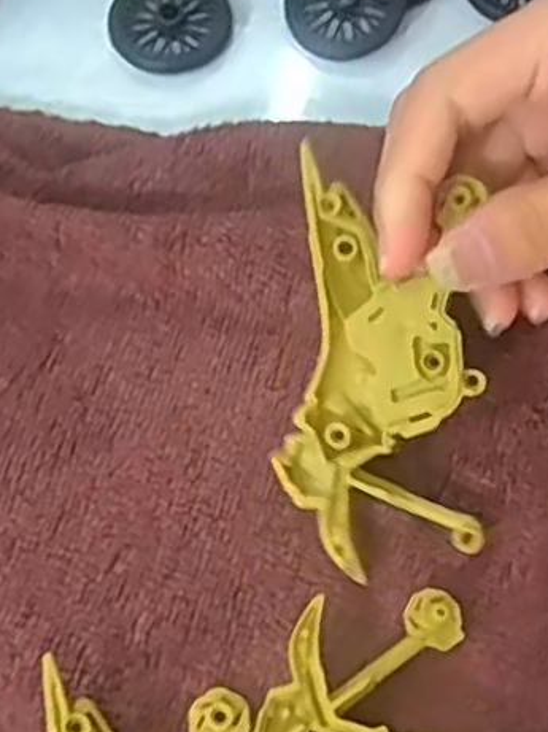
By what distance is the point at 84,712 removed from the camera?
8.82 inches

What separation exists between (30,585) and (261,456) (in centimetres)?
6.6

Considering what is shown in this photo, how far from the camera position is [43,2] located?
316 millimetres

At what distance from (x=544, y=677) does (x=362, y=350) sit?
9.2 centimetres

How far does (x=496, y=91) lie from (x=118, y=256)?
0.11m

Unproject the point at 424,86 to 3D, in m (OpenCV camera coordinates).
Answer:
(0.036, -0.066, 0.225)

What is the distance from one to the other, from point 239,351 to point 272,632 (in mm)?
76

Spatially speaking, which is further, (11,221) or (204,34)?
(204,34)

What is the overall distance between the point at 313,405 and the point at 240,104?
11.1 cm

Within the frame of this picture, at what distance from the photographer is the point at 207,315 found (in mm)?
267

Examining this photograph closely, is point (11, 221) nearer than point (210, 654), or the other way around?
point (210, 654)

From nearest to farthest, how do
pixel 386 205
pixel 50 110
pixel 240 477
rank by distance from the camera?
pixel 386 205 → pixel 240 477 → pixel 50 110

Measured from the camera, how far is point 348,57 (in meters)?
0.30

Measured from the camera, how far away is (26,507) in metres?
0.25

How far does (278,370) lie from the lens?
0.26 metres

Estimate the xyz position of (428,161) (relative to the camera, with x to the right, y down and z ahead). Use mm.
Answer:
(37, -49, 225)

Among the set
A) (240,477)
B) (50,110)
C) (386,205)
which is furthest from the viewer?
(50,110)

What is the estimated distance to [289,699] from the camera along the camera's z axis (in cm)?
22.0

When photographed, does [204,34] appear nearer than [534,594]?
No

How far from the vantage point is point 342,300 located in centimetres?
24.5

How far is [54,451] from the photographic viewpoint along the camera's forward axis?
25.5cm

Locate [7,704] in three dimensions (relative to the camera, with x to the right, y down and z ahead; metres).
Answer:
(-0.064, 0.081, 0.231)

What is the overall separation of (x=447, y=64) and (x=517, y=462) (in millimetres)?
101
